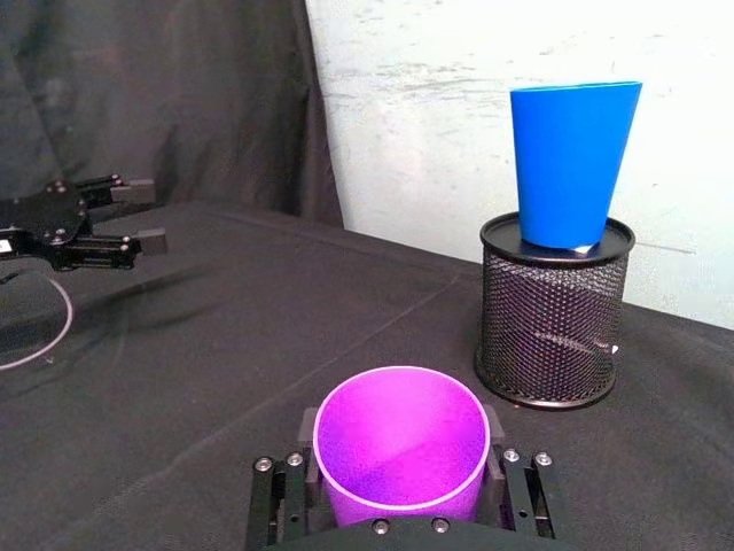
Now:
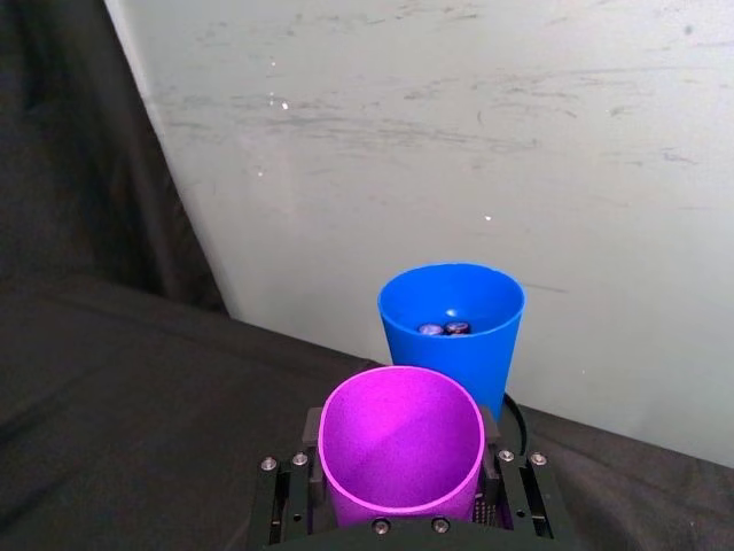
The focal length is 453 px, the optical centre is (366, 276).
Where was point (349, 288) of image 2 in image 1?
[461, 250]
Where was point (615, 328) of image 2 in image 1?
out of view
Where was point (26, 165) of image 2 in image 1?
[210, 110]
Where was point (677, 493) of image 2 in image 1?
out of view
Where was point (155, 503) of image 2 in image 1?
[285, 322]
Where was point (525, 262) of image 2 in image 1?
[648, 219]
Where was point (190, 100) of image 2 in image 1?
[341, 72]
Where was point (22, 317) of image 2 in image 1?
[191, 221]
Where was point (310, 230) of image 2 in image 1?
[431, 191]
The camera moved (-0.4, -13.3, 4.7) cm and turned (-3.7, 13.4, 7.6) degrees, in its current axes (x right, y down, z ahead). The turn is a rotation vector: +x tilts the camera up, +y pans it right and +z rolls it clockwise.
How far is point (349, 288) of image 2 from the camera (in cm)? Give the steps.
Match in image 1: (461, 250)
Lens distortion: small
Corrected for the turn = (461, 250) rotated by (3.7, -13.4, -7.6) degrees = (348, 216)
Parallax in y = 216 - 288 = -72 px
Pixels from centre = 216 - 276 = -60 px
Depth = (focal length * move down - pixels from centre * move ahead) / parallax = (453 * (-13.3) - (-60) * 4.7) / (-72) = (-6024.9 - (-282)) / (-72) = -5742.9 / (-72) = 79.8 cm
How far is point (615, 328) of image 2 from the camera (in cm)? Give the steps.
Match in image 1: out of view, so can't triangulate
Estimated depth ~ 57.5 cm
